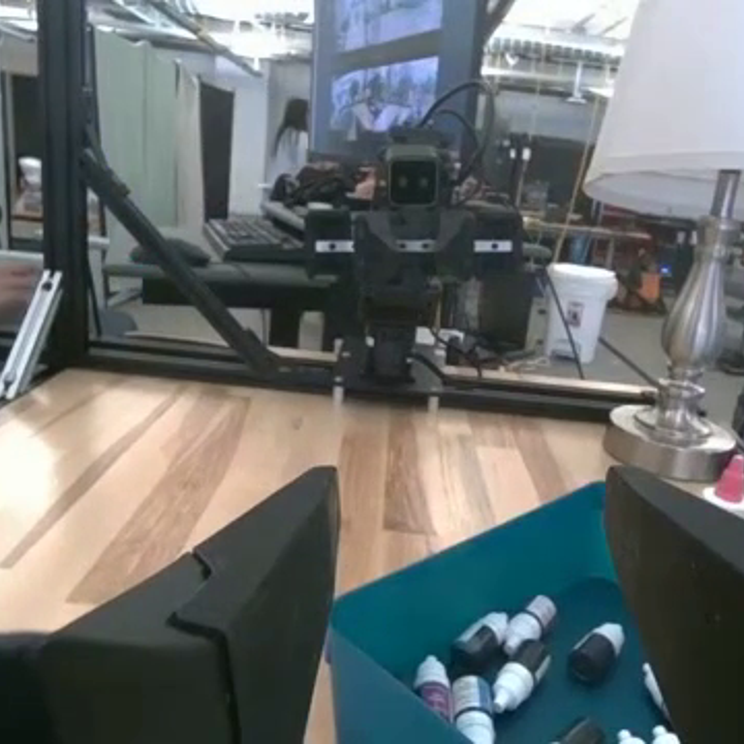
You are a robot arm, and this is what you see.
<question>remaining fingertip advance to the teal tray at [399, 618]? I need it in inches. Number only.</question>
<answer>6.7</answer>
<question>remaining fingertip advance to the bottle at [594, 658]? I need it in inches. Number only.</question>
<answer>7.2</answer>
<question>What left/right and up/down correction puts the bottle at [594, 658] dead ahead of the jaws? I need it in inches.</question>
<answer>right by 3.4; down by 8.2</answer>
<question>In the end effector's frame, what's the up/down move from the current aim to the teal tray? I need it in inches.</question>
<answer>down by 6.7</answer>
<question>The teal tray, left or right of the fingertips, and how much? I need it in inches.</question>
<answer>left by 0.6</answer>
